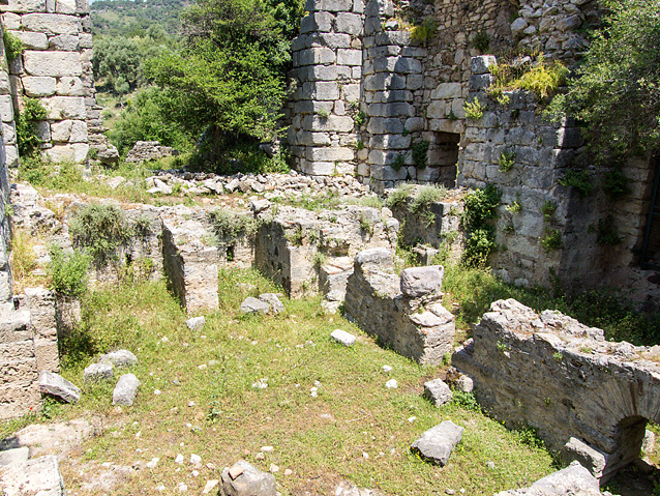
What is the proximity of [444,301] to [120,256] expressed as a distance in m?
5.60

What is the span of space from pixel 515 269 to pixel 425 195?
2245 mm

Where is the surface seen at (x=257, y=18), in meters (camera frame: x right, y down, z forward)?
(-1.73, -5.43, 12.89)

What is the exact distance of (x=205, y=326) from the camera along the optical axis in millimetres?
8092

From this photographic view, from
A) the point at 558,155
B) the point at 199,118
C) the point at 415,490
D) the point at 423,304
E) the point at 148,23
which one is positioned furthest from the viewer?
the point at 148,23

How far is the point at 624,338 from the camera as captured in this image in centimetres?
831

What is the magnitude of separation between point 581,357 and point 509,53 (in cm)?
776

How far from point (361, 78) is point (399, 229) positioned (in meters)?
4.26

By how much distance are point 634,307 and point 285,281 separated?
6.05 m

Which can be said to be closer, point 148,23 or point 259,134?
point 259,134

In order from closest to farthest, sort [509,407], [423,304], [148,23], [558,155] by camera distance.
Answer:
[509,407] → [423,304] → [558,155] → [148,23]

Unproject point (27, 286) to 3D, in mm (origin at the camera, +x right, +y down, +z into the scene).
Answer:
(-3508, 444, 6218)

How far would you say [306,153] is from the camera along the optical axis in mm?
13718

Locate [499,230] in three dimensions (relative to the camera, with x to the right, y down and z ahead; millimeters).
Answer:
(3279, -340, 10660)

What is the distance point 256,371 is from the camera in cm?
693

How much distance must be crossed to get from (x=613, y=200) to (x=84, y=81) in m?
12.8

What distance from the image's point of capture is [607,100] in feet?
26.3

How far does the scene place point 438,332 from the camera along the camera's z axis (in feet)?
24.0

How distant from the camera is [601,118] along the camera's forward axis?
335 inches

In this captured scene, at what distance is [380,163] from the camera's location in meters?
13.1

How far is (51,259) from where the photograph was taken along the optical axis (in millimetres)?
6876

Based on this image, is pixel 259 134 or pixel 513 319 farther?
pixel 259 134
